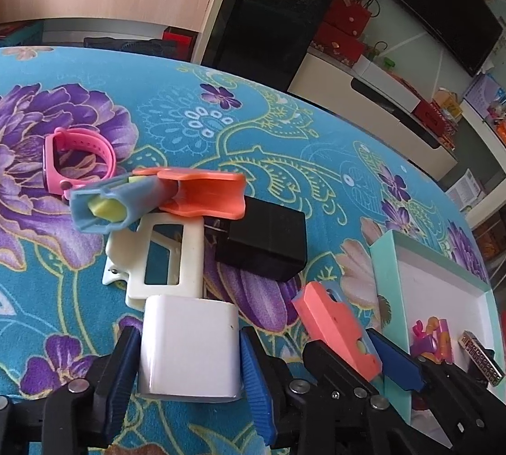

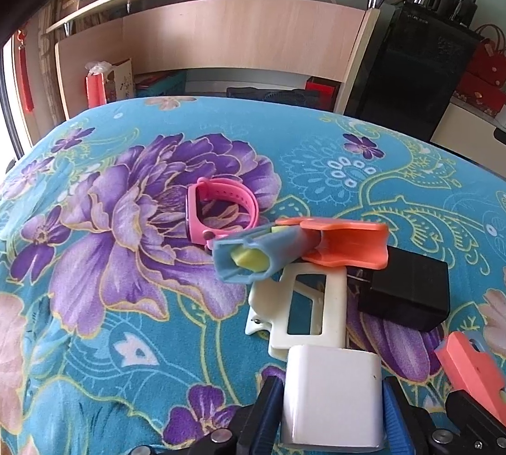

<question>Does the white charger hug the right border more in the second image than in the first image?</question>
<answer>yes</answer>
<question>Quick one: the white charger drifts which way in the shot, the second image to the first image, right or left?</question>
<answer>left</answer>
